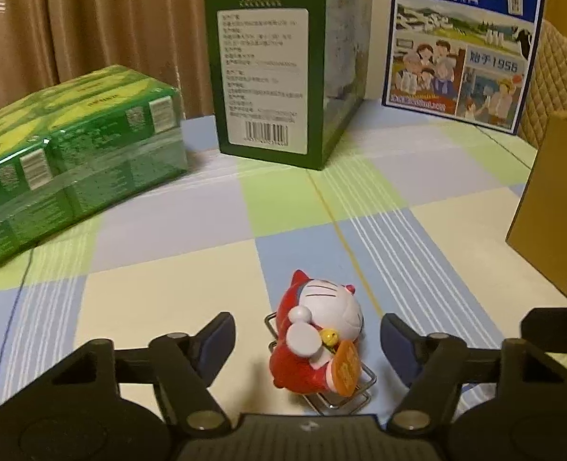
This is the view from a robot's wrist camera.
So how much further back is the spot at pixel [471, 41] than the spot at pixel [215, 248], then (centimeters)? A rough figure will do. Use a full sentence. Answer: The range offset of the spot at pixel [471, 41] beyond the spot at pixel [215, 248] is 12 cm.
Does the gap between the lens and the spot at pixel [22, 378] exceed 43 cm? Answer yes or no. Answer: no
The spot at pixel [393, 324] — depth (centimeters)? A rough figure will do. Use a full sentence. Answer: The distance between the lens and the spot at pixel [393, 324] is 13 cm.
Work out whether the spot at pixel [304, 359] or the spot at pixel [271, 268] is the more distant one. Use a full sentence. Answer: Looking at the spot at pixel [304, 359] and the spot at pixel [271, 268], the one further back is the spot at pixel [271, 268].
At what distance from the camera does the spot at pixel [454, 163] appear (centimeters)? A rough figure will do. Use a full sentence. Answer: The range from the camera to the spot at pixel [454, 163] is 39 cm.
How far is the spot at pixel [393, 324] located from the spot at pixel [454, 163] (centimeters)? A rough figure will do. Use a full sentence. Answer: The segment joining the spot at pixel [393, 324] and the spot at pixel [454, 163] has a length of 33 cm.
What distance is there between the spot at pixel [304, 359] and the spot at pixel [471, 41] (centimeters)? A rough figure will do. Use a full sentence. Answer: From the spot at pixel [304, 359] to the spot at pixel [471, 41] it is 49 cm.
